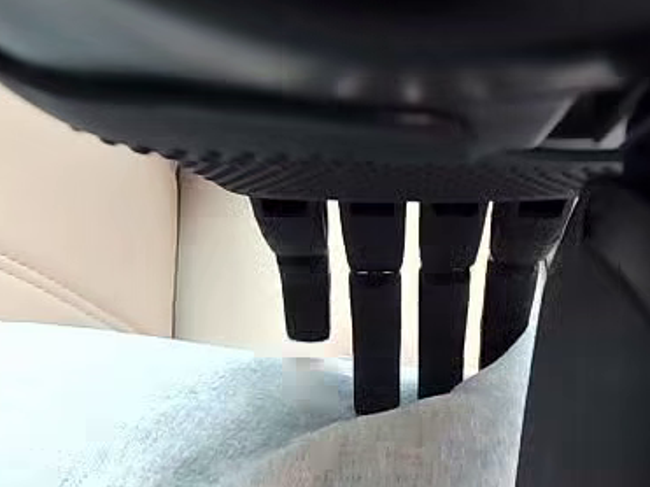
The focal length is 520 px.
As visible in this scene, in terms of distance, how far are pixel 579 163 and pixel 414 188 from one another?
0.082ft

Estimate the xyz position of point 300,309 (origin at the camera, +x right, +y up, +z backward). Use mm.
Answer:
(-7, -18, -144)

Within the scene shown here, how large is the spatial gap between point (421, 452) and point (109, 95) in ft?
0.267

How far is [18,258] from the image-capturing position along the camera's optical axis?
0.325 meters

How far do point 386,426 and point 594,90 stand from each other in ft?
0.267

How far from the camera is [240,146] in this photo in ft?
0.217

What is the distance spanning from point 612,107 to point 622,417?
0.032 metres

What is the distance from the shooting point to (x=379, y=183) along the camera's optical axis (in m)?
0.078

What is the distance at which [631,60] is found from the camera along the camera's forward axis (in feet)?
0.154

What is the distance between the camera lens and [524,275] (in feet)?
0.416

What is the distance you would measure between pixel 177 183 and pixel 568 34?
469 millimetres

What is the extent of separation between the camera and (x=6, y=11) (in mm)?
57

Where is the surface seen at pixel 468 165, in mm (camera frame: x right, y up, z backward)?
(18, 10, -65)

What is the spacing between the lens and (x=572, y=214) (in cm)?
5.9

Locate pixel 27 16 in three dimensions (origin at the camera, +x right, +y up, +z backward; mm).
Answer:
(-27, 21, -57)

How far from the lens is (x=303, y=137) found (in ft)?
0.200

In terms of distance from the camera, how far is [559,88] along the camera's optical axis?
0.166 ft
